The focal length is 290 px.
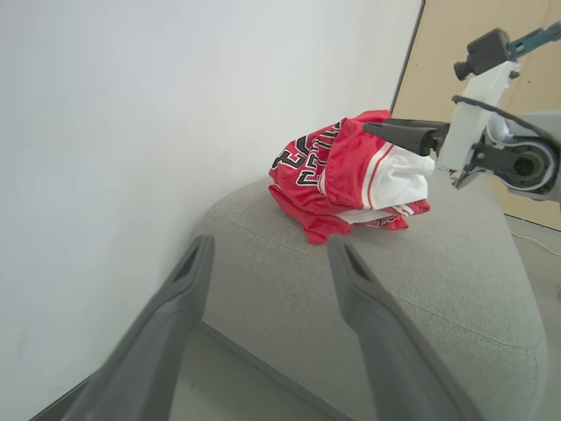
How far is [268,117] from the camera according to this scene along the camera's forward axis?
650 mm

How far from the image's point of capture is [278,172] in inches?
16.57

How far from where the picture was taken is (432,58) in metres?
1.495

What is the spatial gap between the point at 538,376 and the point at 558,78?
5.420 feet

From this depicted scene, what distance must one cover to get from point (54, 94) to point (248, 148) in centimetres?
38.3

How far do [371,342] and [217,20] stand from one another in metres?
0.502

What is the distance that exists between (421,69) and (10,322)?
1.869 meters

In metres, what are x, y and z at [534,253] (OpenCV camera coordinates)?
(1.138, 0.193, 1.255)

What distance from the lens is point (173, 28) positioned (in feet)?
1.224

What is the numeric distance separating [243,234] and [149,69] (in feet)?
0.871

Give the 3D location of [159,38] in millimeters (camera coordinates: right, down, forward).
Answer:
(-159, -226, 362)

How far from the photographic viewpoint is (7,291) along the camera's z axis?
31.6cm

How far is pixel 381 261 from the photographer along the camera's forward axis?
1.289 ft

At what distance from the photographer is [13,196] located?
0.946ft

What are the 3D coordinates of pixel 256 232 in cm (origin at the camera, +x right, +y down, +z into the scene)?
(-3.6, 3.4, 44.3)

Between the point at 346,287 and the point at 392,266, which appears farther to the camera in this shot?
the point at 392,266

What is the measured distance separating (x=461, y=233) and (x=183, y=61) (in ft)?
1.678

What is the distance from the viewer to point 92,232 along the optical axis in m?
0.383

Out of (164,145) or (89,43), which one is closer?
(89,43)

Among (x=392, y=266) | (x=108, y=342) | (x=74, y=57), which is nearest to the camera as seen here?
(x=74, y=57)

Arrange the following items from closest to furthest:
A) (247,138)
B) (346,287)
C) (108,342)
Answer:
(346,287)
(108,342)
(247,138)

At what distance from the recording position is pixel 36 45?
0.843ft

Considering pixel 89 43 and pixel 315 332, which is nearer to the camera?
pixel 89 43
